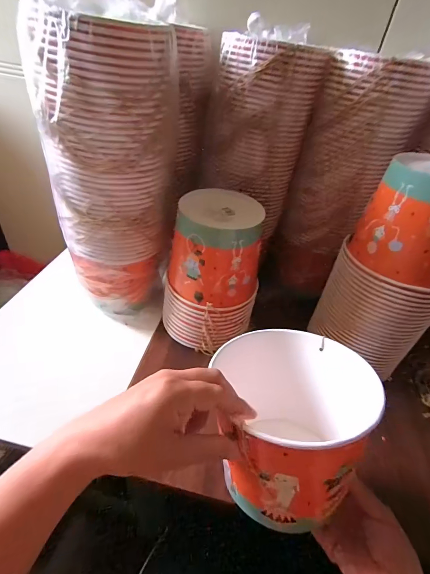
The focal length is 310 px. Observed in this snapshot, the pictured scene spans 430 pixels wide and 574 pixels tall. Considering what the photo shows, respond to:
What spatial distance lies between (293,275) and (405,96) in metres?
0.33

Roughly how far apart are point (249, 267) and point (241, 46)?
0.32 meters

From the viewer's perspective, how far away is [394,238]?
403mm

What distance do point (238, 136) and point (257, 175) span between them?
0.07 metres

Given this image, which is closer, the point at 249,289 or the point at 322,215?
the point at 249,289

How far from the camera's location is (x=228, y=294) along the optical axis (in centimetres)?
47.7

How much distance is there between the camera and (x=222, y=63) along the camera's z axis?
47.7cm

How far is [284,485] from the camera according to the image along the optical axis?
26.6 centimetres

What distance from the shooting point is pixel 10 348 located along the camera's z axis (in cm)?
56.9

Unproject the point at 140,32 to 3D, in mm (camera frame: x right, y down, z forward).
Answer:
(-78, -268, 327)

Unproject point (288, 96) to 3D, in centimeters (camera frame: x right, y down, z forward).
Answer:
(11.1, -28.6, 46.8)

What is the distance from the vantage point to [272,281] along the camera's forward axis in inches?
25.45

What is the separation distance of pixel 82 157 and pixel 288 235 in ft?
1.26

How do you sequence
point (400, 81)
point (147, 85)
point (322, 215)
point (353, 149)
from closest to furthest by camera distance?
point (147, 85) < point (400, 81) < point (353, 149) < point (322, 215)

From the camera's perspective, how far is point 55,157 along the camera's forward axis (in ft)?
1.31

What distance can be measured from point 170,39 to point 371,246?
1.181 feet

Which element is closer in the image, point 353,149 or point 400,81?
point 400,81

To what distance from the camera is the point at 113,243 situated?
1.580 feet

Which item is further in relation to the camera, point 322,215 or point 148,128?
point 322,215

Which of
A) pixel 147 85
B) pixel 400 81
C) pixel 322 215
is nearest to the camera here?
pixel 147 85

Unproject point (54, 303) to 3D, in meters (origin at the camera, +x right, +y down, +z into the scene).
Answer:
(-0.336, 0.035, 0.649)

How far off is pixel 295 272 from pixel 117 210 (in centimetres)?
36.2

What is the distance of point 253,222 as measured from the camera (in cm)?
45.4
